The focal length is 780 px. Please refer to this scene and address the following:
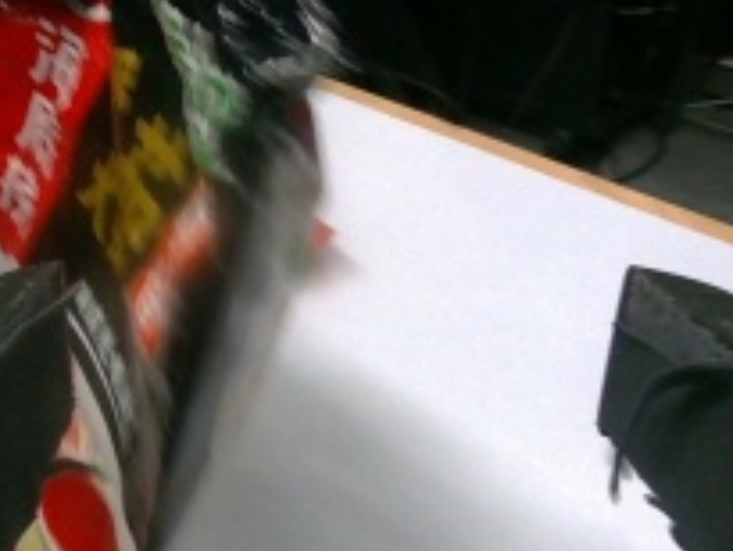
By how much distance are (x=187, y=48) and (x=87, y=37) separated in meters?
0.04

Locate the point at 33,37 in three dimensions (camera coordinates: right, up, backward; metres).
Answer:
(-0.084, 0.060, -0.187)

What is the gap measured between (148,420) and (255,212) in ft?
0.17

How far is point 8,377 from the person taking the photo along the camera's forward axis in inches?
2.85

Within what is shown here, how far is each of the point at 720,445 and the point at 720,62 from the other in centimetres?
238.8

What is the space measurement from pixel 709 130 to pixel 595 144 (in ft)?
1.00

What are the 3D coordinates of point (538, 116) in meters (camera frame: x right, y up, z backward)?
(0.365, 0.346, -1.757)

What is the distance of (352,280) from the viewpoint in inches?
18.22

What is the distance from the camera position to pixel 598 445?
14.52 inches

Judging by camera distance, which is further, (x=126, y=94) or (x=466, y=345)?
(x=466, y=345)

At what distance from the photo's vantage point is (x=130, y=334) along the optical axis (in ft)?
0.54

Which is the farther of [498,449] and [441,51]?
[441,51]

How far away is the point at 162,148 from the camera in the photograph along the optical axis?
156 millimetres

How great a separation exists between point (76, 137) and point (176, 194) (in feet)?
0.14

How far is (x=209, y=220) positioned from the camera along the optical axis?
14.7 cm

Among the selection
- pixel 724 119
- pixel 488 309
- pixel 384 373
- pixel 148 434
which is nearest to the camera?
pixel 148 434

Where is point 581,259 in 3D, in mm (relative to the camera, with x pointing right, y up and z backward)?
(124, 9, -481)

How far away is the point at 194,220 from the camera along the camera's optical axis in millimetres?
150

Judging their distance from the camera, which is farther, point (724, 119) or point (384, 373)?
point (724, 119)

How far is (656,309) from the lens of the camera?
95mm

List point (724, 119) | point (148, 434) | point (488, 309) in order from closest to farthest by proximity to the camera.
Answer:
point (148, 434)
point (488, 309)
point (724, 119)

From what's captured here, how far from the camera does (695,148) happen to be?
188.3 cm

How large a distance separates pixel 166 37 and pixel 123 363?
69mm
